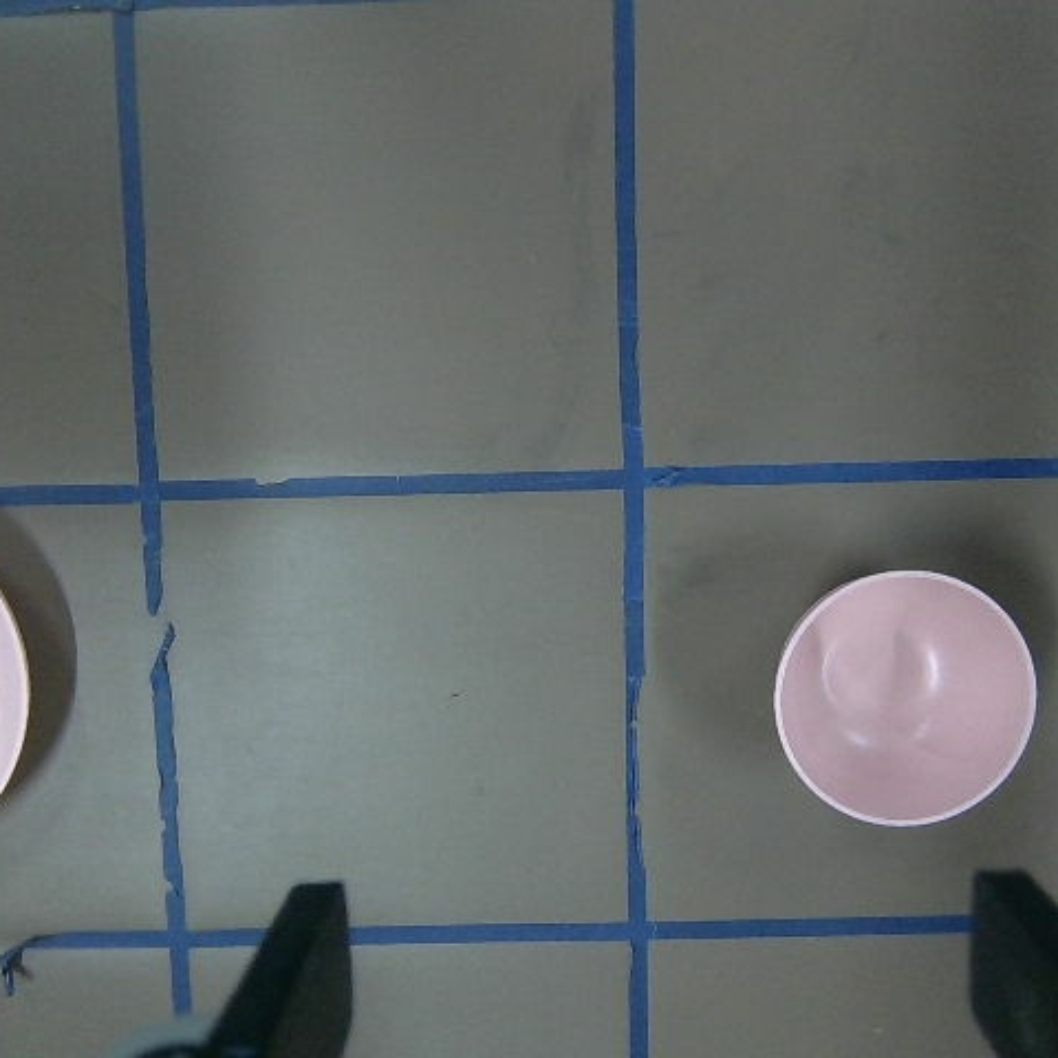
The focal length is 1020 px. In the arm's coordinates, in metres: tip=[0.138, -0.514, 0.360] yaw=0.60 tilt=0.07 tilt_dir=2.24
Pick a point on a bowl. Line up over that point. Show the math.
Bowl: at (904, 688)
Spot straight below the gripper: (611, 617)
Error right in the image ≈ 0.150 m
Error up in the image ≈ -0.040 m
Image right, in the arm's axes = (cos(yaw), sin(yaw)) = (cos(0.60), sin(0.60)) = (0.825, 0.565)
Image up, in the arm's axes = (-sin(yaw), cos(yaw)) = (-0.565, 0.825)
Move = error right × image right + error up × image up = 0.150 × (0.825, 0.565) + (-0.040) × (-0.565, 0.825) = (0.146, 0.052) m
Goal = tip + move = (0.138, -0.514) + (0.146, 0.052) = (0.284, -0.462) m
Distance to move = √(0.146² + 0.052²) = 0.155 m
Lined up before the move (within 0.02 m)? 0.155 ≥ 0.02, so no
